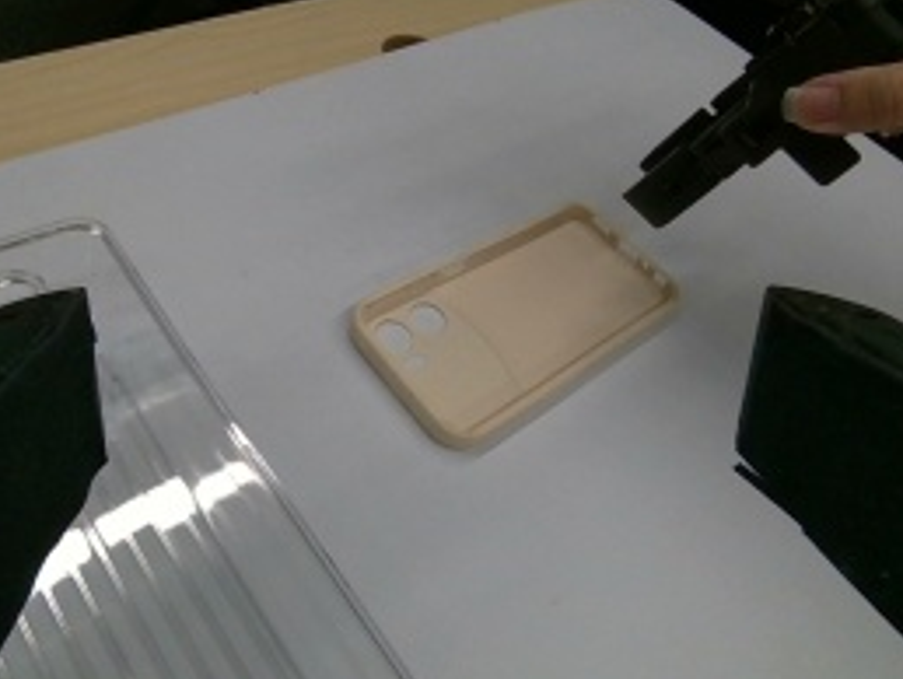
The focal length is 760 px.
Range to the beige phone case at (519,323)? (in cm) Use a full sentence.
Answer:
The picture puts the beige phone case at (519,323) at a depth of 36.4 centimeters.
will need to grip the beige phone case at (519,323), how wide is it
(in cm) Use a full sentence.
Answer:
To fit around the beige phone case at (519,323), the fingers should spread 8.2 centimeters.
